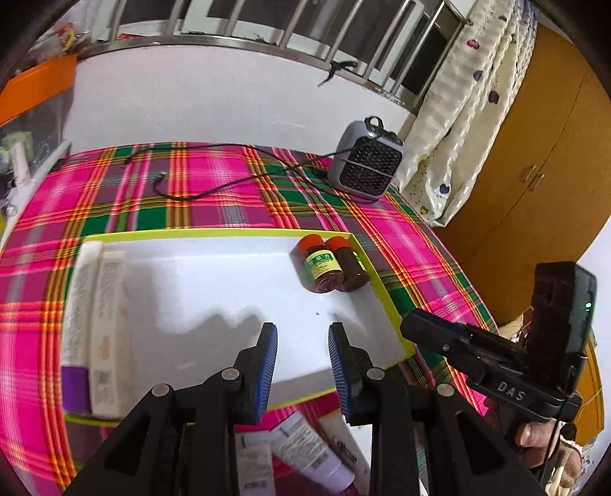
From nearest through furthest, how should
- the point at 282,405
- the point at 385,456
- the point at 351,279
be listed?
the point at 385,456 < the point at 282,405 < the point at 351,279

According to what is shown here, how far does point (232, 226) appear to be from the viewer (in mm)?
254

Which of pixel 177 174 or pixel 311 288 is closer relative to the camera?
pixel 311 288

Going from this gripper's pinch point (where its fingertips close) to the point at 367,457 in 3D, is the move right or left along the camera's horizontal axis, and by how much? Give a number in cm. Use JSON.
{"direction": "right", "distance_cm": 4.1}

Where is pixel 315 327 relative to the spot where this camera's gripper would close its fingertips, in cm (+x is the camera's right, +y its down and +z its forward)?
(1.2, 1.9, 7.6)

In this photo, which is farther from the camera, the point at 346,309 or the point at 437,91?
the point at 437,91

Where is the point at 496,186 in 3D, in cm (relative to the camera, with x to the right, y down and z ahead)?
(86.8, -36.4, 73.5)

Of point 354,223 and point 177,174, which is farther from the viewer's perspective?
point 354,223

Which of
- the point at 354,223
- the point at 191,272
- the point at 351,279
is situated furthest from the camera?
the point at 354,223

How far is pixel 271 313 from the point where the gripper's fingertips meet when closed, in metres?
0.07

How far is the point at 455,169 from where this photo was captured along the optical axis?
0.69 m

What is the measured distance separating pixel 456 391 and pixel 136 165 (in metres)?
0.43

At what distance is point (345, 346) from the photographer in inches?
3.78

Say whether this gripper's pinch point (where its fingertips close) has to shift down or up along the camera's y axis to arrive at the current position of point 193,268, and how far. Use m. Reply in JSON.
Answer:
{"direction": "up", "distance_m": 0.035}

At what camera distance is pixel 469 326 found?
0.17m

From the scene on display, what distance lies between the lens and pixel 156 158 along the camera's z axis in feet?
0.97

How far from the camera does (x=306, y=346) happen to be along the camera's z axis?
0.19m

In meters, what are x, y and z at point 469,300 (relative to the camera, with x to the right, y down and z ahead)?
(0.296, 0.058, 0.338)

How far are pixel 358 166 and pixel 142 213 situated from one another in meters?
0.33

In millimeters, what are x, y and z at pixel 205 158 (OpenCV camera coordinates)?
(-159, -178, 330)

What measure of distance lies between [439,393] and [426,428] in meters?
0.01

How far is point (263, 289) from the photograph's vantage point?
0.698 ft

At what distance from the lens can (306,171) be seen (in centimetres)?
41.0

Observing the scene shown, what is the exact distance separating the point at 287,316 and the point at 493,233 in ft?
3.58

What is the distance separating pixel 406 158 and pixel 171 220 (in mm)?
806

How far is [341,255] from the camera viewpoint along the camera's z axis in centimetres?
23.9

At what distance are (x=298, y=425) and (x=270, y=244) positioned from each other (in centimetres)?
16.8
